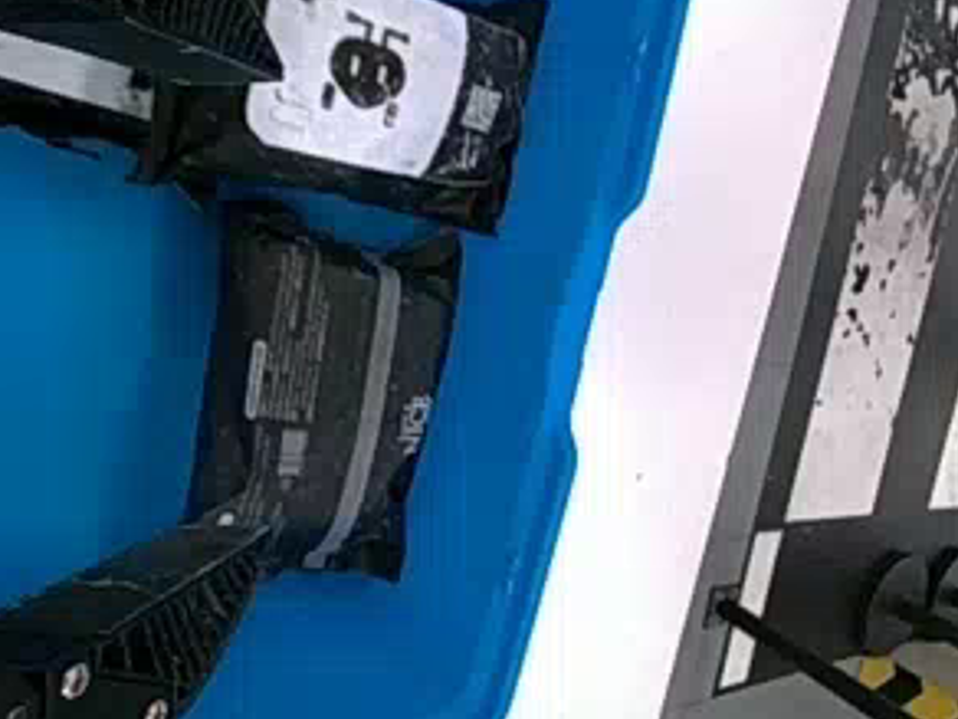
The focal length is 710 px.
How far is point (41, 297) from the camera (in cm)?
21.3
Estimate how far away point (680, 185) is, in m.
0.348
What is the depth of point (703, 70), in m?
0.340
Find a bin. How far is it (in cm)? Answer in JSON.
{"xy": [73, 251], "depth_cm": 21.6}
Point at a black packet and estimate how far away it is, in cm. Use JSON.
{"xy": [336, 316], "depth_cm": 23.2}
